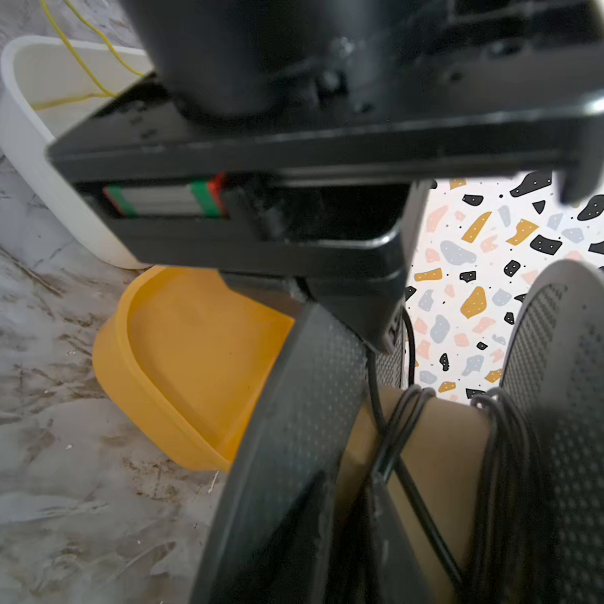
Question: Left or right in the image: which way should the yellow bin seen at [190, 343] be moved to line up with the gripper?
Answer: right

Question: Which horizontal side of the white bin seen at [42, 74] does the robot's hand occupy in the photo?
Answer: right

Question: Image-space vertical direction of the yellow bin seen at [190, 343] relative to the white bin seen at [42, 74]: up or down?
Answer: down

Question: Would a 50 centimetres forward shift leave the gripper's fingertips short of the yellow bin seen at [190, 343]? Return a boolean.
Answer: false

